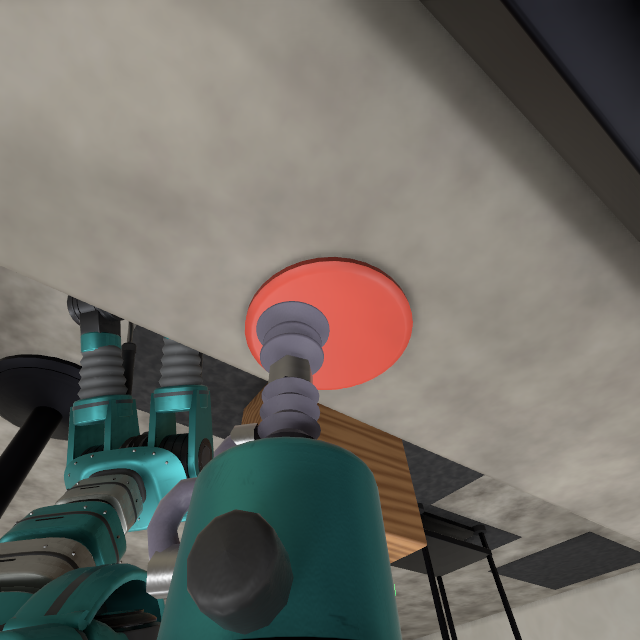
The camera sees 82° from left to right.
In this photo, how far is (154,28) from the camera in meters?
0.147

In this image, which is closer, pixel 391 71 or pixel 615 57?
pixel 615 57

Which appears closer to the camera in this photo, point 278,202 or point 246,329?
point 278,202

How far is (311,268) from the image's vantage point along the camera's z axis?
211 millimetres

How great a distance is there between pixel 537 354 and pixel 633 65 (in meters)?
0.209

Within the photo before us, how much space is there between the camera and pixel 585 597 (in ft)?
12.208

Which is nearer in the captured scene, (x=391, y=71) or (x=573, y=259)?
(x=391, y=71)

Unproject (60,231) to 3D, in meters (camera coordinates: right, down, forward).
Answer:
(-0.141, -0.048, 0.199)

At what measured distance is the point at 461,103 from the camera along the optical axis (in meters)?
0.168

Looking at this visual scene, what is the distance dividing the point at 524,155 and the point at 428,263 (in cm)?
7.1

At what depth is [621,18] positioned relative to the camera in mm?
95

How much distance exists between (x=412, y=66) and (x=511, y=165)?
2.79 inches

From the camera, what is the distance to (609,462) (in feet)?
1.221

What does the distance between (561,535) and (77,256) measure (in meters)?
3.850

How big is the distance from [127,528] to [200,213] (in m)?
0.640

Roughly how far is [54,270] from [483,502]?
2936 millimetres

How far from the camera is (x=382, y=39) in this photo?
0.152m

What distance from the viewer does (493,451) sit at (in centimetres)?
35.1

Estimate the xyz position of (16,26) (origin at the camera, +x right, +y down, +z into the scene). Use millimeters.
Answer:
(-121, -117, 145)

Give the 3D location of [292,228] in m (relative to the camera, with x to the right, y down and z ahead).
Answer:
(-0.015, -0.051, 0.202)

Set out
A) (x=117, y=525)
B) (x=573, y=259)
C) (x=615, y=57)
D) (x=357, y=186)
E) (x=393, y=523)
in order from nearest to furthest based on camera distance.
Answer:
1. (x=615, y=57)
2. (x=357, y=186)
3. (x=573, y=259)
4. (x=117, y=525)
5. (x=393, y=523)

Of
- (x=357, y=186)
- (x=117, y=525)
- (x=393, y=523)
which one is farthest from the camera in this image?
(x=393, y=523)

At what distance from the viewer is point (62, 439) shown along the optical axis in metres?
1.831
